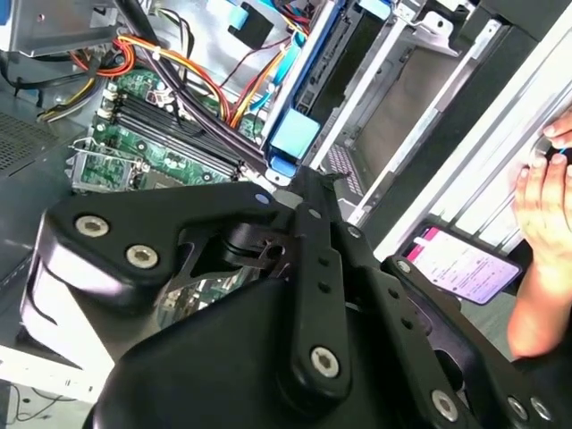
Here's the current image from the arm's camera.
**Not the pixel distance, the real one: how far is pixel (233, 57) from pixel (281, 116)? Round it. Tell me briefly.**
Best guess: 15 centimeters.

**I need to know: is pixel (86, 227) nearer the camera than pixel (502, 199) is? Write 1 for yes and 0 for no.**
1

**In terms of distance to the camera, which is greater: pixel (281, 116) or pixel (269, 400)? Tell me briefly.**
Looks like pixel (281, 116).

